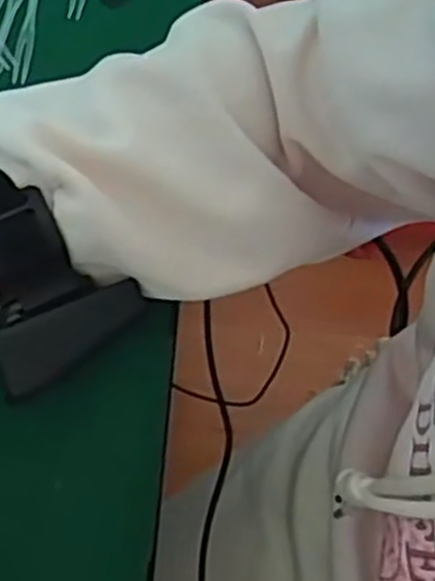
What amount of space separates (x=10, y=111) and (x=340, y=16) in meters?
0.16

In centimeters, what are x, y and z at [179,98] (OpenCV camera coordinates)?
(-1.8, -8.9, 37.2)

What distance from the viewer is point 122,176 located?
0.35 metres

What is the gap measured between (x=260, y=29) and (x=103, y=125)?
9.6 centimetres

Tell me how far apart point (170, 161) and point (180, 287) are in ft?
0.19

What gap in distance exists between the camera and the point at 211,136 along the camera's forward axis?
1.218 feet

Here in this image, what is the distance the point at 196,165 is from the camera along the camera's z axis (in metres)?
0.37

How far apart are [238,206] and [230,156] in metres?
0.02

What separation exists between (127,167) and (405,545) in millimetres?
192

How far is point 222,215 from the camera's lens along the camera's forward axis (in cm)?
36.7

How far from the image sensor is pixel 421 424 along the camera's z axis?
0.35 meters

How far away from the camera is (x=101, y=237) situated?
353 millimetres

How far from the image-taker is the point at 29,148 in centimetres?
33.8

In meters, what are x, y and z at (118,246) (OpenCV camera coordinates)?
(-0.043, -0.020, 0.358)

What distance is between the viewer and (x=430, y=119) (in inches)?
13.03

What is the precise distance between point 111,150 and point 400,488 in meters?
0.18

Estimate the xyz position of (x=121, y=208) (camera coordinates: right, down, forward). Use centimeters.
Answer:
(-4.1, -3.6, 34.8)

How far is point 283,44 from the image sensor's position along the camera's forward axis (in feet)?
1.25
